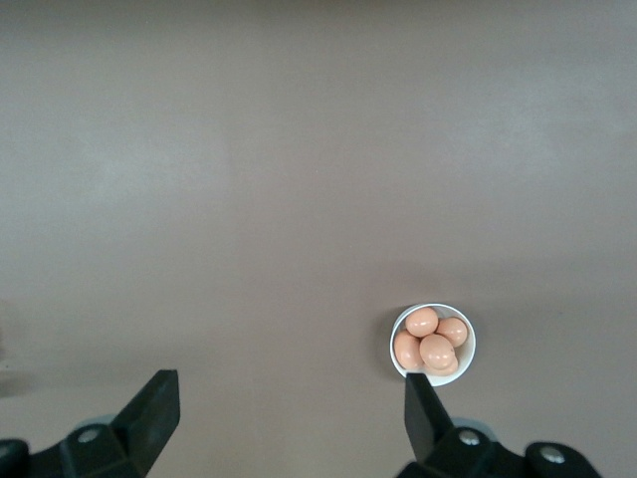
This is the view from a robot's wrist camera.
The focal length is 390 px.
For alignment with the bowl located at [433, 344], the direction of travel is right.
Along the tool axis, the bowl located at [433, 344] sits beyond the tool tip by 33.4 cm.
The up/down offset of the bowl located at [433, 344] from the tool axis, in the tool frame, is 11.8 cm down.
